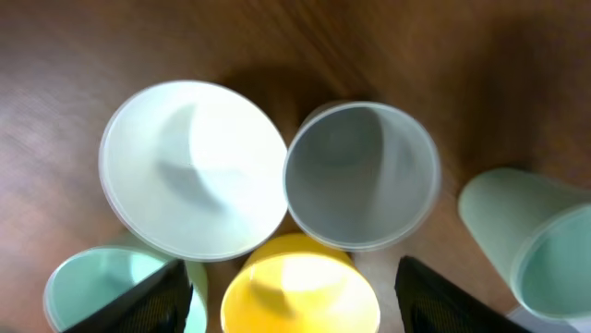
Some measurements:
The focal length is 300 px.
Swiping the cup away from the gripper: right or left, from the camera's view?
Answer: right
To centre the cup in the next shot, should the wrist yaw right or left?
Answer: right
